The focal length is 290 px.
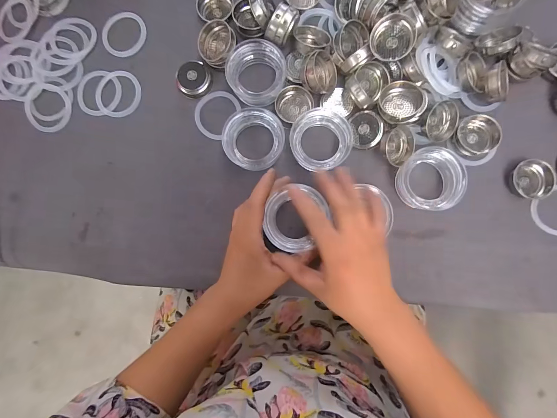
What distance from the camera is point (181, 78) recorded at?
345mm

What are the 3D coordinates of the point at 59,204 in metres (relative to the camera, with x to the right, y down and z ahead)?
(-0.266, -0.005, 0.353)

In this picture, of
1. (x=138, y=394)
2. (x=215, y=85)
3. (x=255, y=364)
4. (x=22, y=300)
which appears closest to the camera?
(x=138, y=394)

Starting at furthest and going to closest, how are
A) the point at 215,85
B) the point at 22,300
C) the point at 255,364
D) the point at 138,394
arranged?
1. the point at 22,300
2. the point at 215,85
3. the point at 255,364
4. the point at 138,394

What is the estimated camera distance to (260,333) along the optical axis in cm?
42.1

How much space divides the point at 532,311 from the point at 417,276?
0.416 ft

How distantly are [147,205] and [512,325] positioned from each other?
1.180m

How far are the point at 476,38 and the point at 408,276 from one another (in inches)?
11.78

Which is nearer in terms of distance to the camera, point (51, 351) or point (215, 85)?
point (215, 85)

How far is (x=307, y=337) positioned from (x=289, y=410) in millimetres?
166

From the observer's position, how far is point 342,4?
1.126 ft

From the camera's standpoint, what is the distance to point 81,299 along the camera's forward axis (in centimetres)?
108.8

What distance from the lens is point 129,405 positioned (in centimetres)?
26.8

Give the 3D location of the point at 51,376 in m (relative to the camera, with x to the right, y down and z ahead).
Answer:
(-0.867, 0.640, 1.111)

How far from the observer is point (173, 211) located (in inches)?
14.88

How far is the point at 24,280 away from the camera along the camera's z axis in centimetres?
97.2

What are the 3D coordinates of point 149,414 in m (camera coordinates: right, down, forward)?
(-0.121, 0.193, 0.272)

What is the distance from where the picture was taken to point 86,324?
1107 millimetres

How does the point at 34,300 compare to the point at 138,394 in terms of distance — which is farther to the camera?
the point at 34,300

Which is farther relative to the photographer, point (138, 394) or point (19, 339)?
point (19, 339)

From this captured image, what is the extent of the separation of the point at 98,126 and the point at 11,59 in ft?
0.513

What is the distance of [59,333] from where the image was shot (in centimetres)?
108.3

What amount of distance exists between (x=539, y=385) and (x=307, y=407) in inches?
48.29
